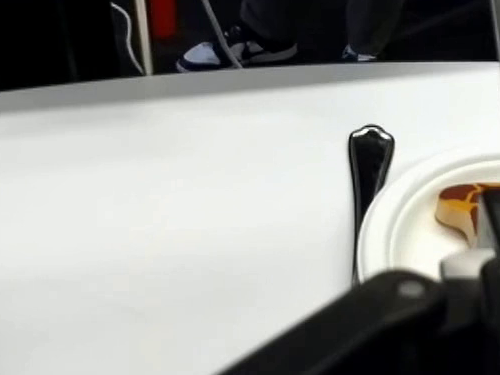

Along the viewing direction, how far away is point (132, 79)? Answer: 38.8 cm
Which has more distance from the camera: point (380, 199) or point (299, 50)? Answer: point (299, 50)
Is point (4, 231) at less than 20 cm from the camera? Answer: no
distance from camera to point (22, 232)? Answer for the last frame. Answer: 30.9 cm
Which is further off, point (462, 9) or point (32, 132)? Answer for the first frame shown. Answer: point (462, 9)
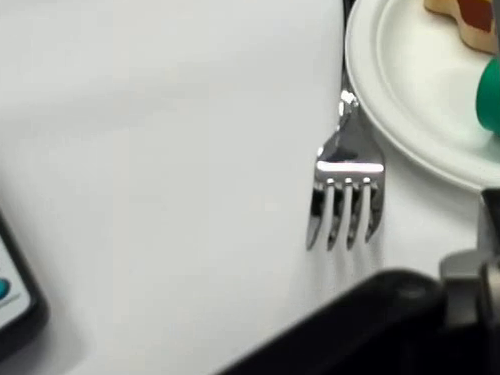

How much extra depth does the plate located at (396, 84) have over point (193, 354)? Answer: 4.2 cm
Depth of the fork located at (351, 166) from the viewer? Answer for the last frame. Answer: 26.0 cm
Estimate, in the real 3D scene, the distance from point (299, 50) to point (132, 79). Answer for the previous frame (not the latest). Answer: 147.0 cm
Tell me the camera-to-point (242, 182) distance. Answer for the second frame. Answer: 26.9 cm
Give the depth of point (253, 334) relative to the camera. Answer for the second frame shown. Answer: 23.6 cm
